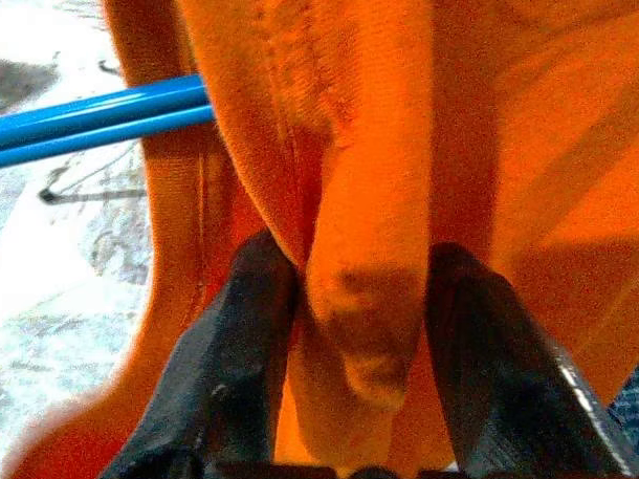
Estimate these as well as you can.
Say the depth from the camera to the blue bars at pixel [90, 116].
78 mm.

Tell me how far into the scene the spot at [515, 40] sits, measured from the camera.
83 mm.

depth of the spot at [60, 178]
990 mm.

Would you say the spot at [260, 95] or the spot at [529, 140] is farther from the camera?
The spot at [529, 140].

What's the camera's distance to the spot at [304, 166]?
75 mm.

